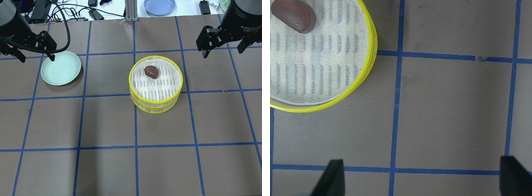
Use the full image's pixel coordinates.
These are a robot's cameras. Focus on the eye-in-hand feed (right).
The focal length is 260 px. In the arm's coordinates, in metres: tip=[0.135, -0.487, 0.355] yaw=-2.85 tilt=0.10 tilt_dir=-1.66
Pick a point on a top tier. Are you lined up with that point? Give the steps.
Top tier: at (333, 58)
Spot straight below the gripper: (401, 98)
Gap right in the image ≈ -0.113 m
Gap up in the image ≈ 0.078 m
Image right, in the arm's axes = (cos(yaw), sin(yaw)) = (cos(-2.85), sin(-2.85)) = (-0.958, -0.287)
Image up, in the arm's axes = (-sin(yaw), cos(yaw)) = (0.287, -0.958)
Move = gap right × image right + gap up × image up = -0.113 × (-0.958, -0.287) + 0.078 × (0.287, -0.958) = (0.131, -0.042) m
Target = tip + move = (0.135, -0.487) + (0.131, -0.042) = (0.266, -0.529) m
Length of the move = √(0.131² + (-0.042)²) = 0.138 m
Lined up (within 0.02 m)? 0.138 ≥ 0.02, so no
